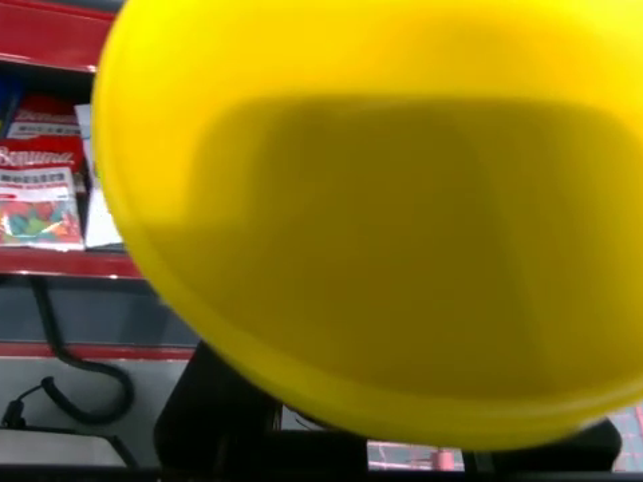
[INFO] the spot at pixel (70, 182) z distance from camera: 0.63 metres
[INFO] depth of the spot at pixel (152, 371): 1.02 metres
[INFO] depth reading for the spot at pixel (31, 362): 0.97 metres
